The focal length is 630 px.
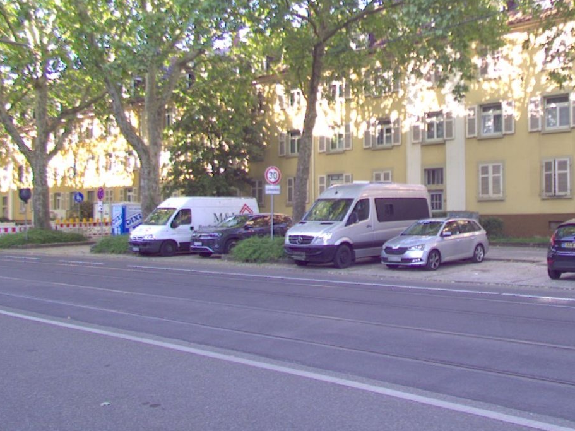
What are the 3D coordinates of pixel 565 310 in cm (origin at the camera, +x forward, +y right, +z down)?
(898, 416, 139)

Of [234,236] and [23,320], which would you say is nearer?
[23,320]

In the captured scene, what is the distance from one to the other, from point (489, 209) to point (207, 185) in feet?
54.1

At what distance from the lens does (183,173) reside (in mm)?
39445

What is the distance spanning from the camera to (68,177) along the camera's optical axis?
196 ft

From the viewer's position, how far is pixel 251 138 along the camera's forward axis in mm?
38351

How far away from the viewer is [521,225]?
93.0 feet

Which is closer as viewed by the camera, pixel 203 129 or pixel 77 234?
pixel 203 129

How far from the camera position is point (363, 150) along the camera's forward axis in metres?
35.3

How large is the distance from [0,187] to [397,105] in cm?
5063

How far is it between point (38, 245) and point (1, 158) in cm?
3843

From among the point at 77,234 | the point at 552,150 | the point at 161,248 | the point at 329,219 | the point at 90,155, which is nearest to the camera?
the point at 329,219

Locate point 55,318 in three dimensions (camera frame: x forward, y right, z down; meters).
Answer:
(9.89, -3.36, 1.46)

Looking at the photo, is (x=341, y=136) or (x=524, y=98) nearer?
(x=524, y=98)

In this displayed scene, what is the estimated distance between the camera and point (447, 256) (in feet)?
58.8

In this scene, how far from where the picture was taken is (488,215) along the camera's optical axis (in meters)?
29.6

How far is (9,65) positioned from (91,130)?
22.4 m

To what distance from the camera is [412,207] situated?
2129 cm

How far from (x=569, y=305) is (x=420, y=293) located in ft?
9.39

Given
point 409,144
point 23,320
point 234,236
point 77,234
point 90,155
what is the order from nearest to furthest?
point 23,320 → point 234,236 → point 409,144 → point 77,234 → point 90,155

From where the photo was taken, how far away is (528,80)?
28059 millimetres

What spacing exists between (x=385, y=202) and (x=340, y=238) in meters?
2.57

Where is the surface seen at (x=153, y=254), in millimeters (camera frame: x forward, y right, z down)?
(25615, -5091, 1480)
